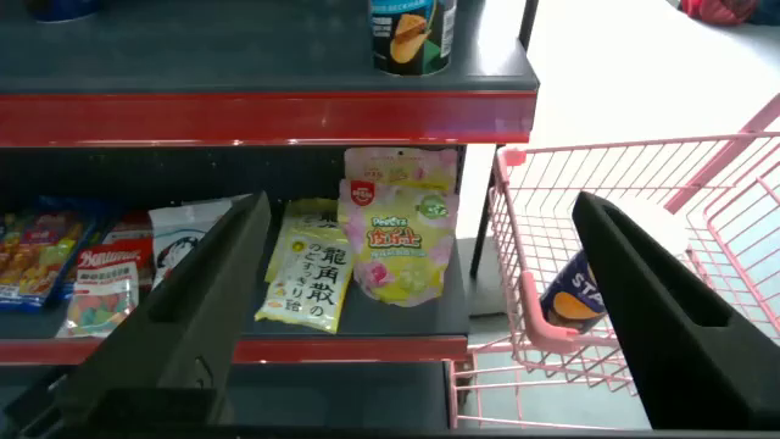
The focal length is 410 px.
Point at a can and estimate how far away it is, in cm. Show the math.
Location: (412, 23)
Endpoints: (372, 37), (452, 37)
Size in the image = 452 − 372 = 80 px
Physical size ≈ 6.2 cm
Depth = focal length × physical size ÷ size in the image = 410 × 6.2 ÷ 80 = 31.8 cm
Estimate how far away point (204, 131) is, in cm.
32.6
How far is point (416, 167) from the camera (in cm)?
63.3
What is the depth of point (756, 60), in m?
2.313
